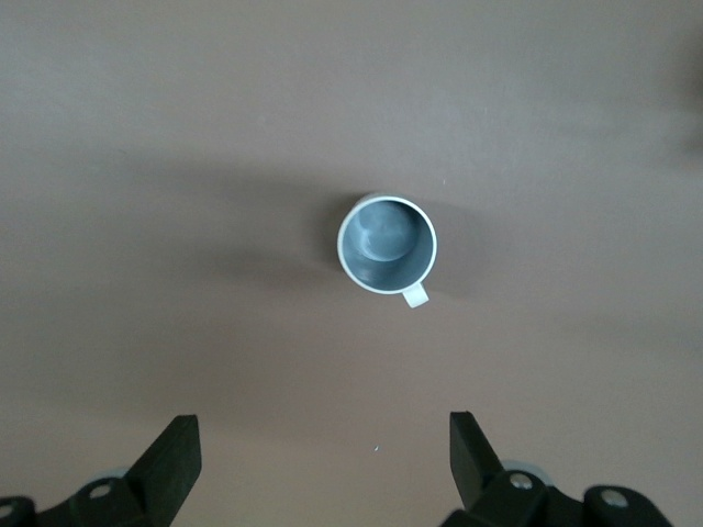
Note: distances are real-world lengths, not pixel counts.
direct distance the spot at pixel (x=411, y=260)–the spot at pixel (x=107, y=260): 0.332 meters
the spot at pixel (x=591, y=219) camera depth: 0.426 meters
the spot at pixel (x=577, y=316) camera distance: 0.453 meters
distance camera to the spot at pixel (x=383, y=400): 0.491 meters
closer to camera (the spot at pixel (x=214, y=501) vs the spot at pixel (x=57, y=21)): the spot at pixel (x=57, y=21)
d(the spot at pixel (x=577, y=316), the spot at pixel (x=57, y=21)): 0.602 meters
